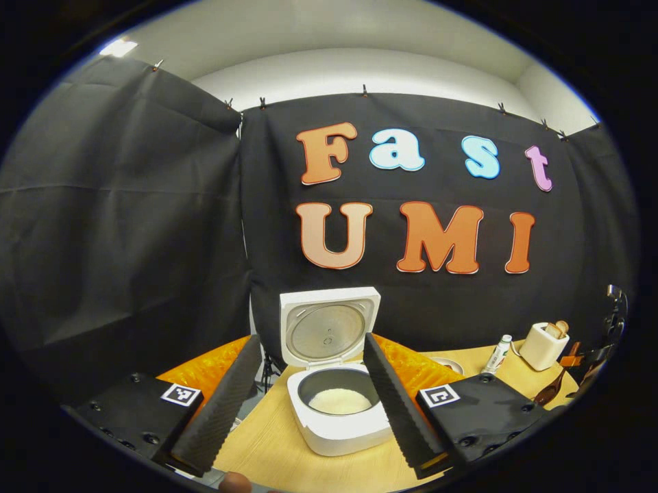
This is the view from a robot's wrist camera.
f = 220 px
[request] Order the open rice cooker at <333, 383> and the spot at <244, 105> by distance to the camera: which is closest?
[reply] open rice cooker at <333, 383>
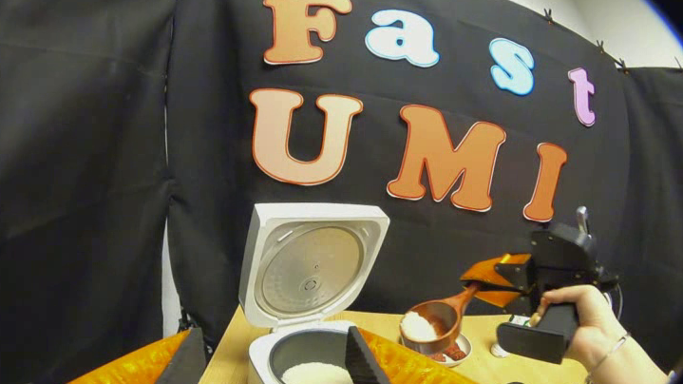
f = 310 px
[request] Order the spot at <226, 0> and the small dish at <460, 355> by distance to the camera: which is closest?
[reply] small dish at <460, 355>
